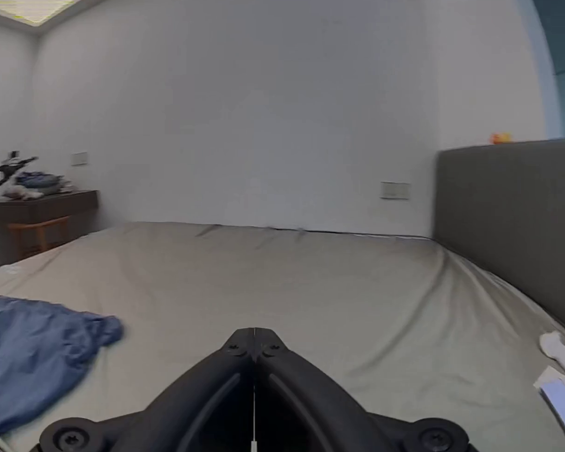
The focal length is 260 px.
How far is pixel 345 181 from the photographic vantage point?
57.66 inches

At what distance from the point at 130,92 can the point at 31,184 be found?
95.1 centimetres

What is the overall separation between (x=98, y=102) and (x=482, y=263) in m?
2.470

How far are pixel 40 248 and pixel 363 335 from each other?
1.836m

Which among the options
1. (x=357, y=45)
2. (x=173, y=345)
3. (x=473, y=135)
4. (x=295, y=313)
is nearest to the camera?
(x=173, y=345)

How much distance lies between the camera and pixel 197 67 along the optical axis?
137.8cm

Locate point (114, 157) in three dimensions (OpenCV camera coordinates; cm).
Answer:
(-115.9, -47.9, 154.0)

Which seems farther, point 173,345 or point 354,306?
point 354,306

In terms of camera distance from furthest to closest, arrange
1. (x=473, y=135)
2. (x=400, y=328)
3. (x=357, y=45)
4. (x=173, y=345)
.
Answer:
(x=357, y=45) → (x=473, y=135) → (x=400, y=328) → (x=173, y=345)

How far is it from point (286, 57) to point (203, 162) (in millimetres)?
805

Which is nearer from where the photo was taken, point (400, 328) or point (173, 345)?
point (173, 345)

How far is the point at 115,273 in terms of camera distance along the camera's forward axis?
78.9 centimetres

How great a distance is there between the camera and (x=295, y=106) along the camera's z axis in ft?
4.586

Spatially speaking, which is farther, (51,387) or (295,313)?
(295,313)

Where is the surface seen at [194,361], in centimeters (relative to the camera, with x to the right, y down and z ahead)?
(-16.1, 25.8, 43.8)

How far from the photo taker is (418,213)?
1461 mm

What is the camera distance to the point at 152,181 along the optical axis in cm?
155.3

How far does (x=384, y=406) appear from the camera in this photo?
1.120 feet

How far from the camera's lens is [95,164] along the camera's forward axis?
1564 millimetres

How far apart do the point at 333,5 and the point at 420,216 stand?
1.393 metres

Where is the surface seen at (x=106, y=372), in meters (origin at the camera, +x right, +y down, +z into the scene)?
(-0.310, 0.271, 0.356)

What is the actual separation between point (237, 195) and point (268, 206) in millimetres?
198

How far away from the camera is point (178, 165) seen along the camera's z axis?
151.8cm
